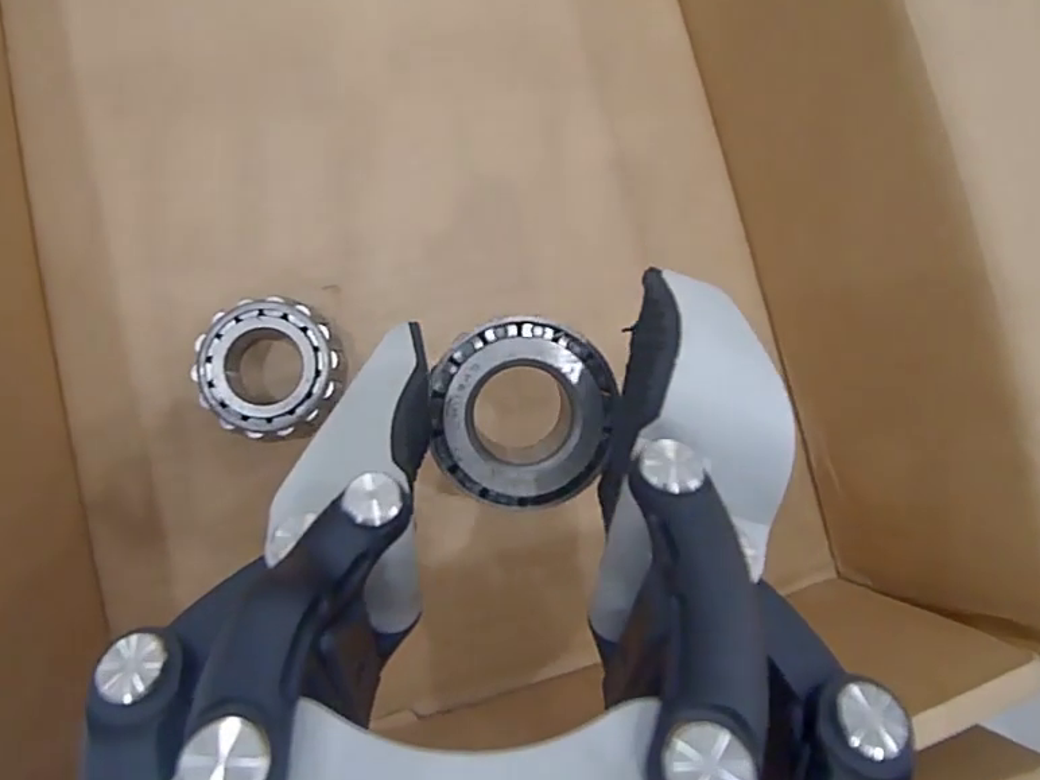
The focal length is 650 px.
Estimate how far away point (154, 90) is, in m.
0.175
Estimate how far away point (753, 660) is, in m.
0.065
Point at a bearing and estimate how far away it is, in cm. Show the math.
Pixel: (466, 442)
Edge pixels: (523, 317), (523, 508)
Apparent size = 508 - 317 = 191 px
Physical size ≈ 3.7 cm
Distance from the camera = focal length · physical size / apparent size = 650 · 3.7 / 191 = 12.6 cm
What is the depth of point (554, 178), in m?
0.187
